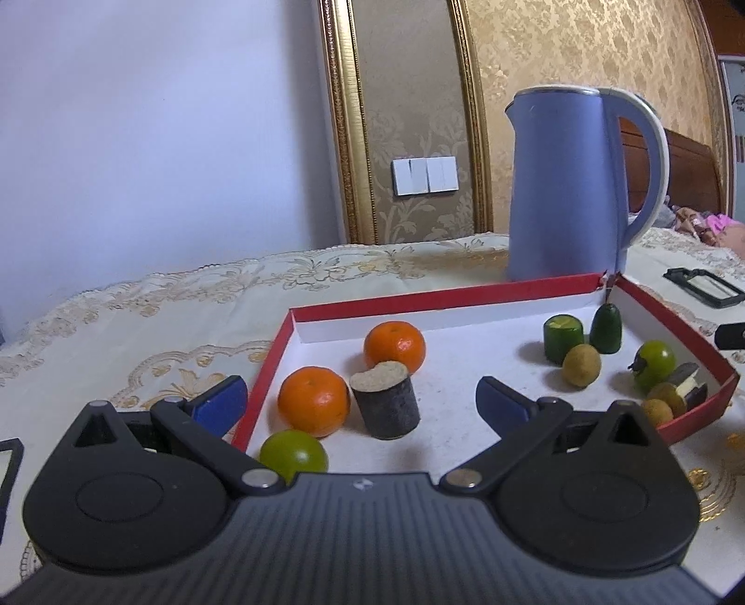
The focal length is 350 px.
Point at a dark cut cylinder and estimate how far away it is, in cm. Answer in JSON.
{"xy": [384, 391], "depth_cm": 18.4}
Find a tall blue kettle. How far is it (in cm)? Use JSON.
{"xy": [570, 225], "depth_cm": 31.1}
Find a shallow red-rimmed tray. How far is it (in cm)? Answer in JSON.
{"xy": [479, 330], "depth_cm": 29.0}
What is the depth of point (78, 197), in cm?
69.1
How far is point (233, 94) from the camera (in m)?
0.73
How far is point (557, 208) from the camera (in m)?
0.31
